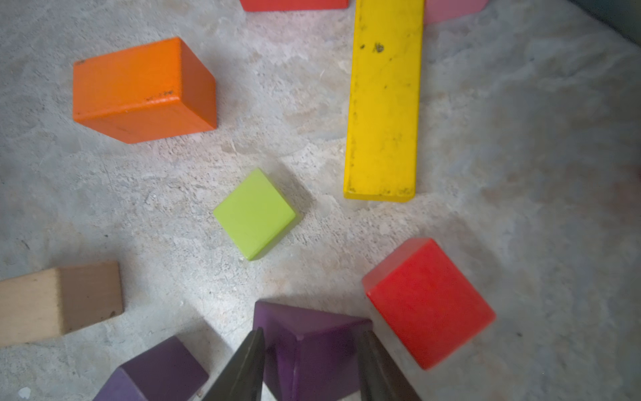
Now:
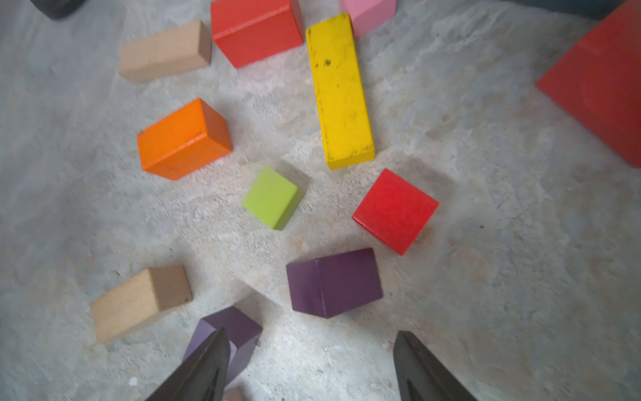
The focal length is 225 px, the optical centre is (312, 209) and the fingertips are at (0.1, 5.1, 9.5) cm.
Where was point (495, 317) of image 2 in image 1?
out of view
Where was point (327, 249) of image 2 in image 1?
[316, 301]
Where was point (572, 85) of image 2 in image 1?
out of view
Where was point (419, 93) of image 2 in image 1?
[486, 132]
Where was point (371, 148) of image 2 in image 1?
[411, 193]
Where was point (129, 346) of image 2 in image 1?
[27, 347]
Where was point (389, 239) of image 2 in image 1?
[413, 343]
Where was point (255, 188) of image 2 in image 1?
[236, 197]
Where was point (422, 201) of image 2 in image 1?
[472, 307]
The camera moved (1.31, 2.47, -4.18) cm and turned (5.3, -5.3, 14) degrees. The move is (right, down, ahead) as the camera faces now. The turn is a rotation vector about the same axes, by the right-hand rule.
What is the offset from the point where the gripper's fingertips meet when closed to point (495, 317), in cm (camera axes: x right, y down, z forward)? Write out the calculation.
In image 1: out of view, so can't triangulate
Depth by eye ≈ 11.8 cm
Right of the camera ≈ 9.7 cm
Down from the camera ≈ 5.3 cm
Offset = (right, down, depth) − fingertips = (9.7, 5.3, 11.8) − (0.1, 5.1, 9.5) = (9.6, 0.2, 2.3) cm
Between the fingers? no
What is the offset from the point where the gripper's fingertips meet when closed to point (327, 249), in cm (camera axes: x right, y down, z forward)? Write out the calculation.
In image 1: (316, 301)
Lens distortion: small
Without the rotation = (316, 301) rotated by (-5.3, 5.3, -14) degrees = (363, 321)
Parallax in y = 321 − 249 = 72 px
Pixels from centre = 321 − 209 = 112 px
Depth = (focal length × move down − pixels from centre × move ahead) ÷ parallax = (225 × 2.47 − 112 × (-4.18)) ÷ 72 = (555.75 − (-468.16)) ÷ 72 = 1023.91 ÷ 72 = 14.2 cm
Right of the camera ≈ 1.0 cm
Down from the camera ≈ 2.3 cm
Offset = (right, down, depth) − fingertips = (1.0, 2.3, 14.2) − (0.1, 5.1, 9.5) = (0.9, -2.8, 4.7) cm
Between the fingers? no
